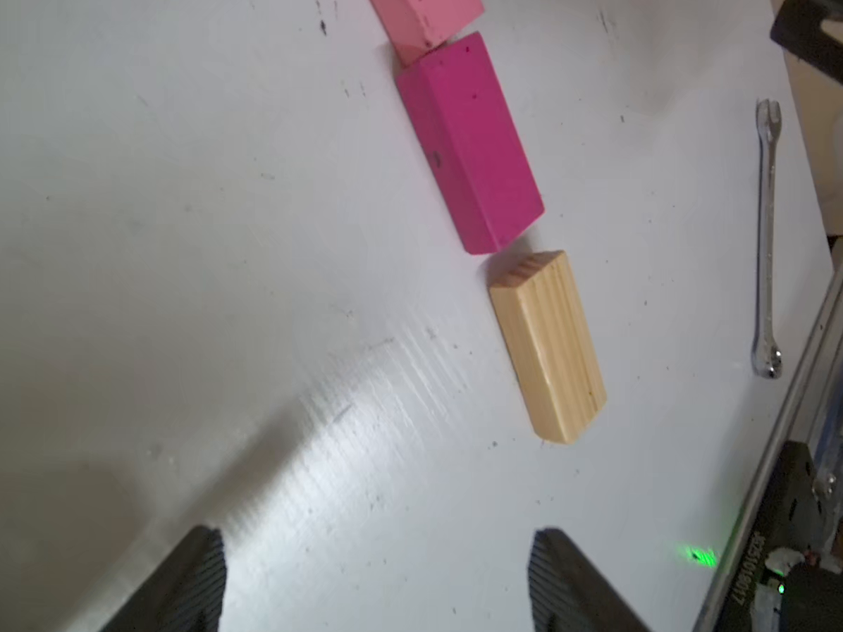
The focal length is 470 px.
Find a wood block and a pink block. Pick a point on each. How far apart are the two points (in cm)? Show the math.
Wood block: at (534, 296), depth: about 16.0 cm
Pink block: at (450, 84), depth: about 14.2 cm
Offset in the image plane: about 6.8 cm
Depth offset = 16.0 - 14.2 = 1.8 cm
Straight-line distance = sqrt(offset in the image plane^2 + depth offset^2) = sqrt(6.8^2 + 1.8^2) = 7.0 cm
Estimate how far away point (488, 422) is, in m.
0.164
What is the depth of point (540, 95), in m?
0.184
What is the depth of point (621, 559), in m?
0.207
